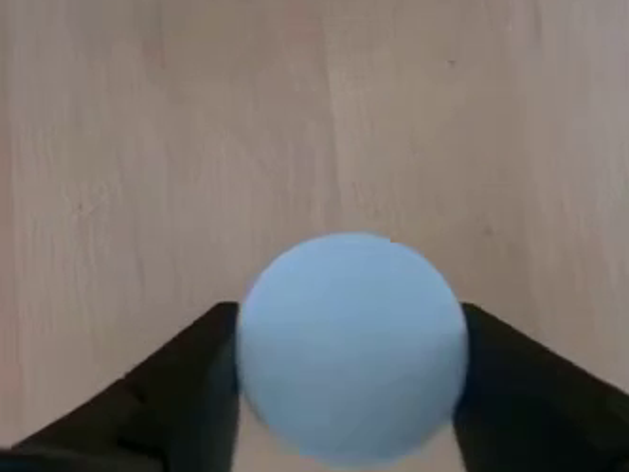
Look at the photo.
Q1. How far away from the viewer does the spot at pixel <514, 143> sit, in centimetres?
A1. 16.6

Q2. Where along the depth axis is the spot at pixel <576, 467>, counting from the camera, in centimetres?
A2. 6.8

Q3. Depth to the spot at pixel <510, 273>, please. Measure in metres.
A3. 0.162

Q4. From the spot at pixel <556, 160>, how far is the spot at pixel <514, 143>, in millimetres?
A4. 12

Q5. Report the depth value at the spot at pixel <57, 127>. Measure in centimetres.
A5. 17.0

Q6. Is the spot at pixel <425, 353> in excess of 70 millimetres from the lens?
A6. Yes.

